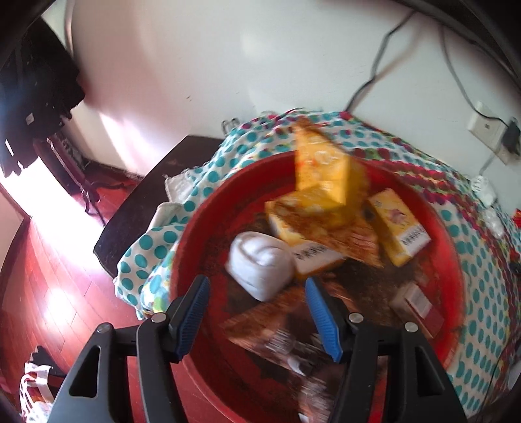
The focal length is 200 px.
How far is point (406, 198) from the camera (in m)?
0.21
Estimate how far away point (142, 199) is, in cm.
46.1
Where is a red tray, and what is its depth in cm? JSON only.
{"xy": [245, 391], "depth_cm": 13.2}
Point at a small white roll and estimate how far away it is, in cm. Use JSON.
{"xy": [261, 265], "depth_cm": 15.2}
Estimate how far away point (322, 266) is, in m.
0.17
